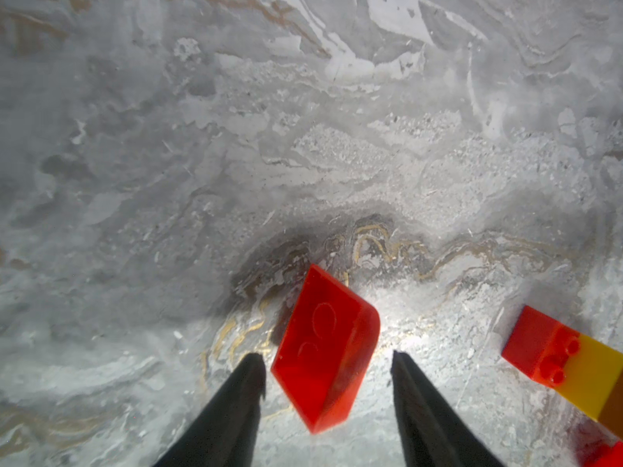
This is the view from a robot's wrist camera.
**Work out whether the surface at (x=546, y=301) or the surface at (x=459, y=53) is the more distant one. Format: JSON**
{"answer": "surface at (x=546, y=301)"}

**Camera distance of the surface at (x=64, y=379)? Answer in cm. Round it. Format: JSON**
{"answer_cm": 11}

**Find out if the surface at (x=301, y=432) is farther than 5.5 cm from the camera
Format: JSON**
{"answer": true}

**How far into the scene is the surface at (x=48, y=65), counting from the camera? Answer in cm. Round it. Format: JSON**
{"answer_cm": 9}

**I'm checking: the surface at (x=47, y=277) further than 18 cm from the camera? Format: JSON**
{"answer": false}

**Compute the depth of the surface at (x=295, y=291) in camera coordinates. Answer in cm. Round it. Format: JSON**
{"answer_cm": 12}

